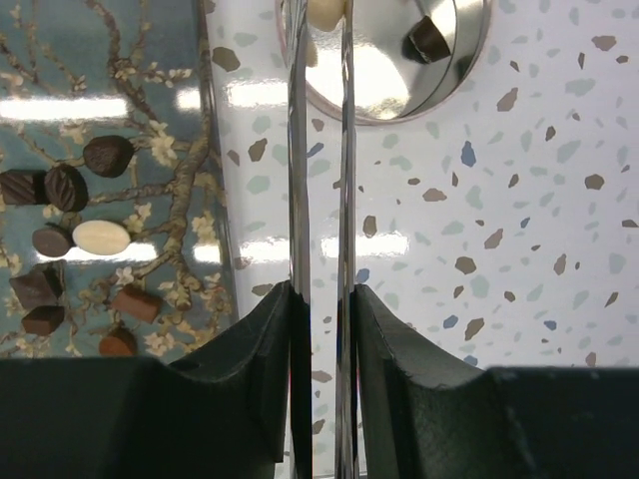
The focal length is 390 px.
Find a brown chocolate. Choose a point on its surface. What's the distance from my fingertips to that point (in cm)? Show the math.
Where the fingertips would meet: at (323, 292), depth ~ 14.9 cm
Brown chocolate: at (107, 155), depth ~ 28.2 cm
Forward = object depth - fingertip depth = 28.2 - 14.9 = 13.3 cm
Right of the fingertips ~ -15.8 cm
Down from the fingertips ~ -8.3 cm
Straight-line distance = sqrt(forward**2 + right**2 + down**2) = sqrt(13.3**2 + (-15.8)**2 + (-8.3)**2) = 22.3 cm
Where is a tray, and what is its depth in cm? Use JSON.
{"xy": [92, 69], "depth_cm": 28.1}
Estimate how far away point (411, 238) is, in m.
0.348
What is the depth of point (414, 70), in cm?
30.8
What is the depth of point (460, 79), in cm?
30.7
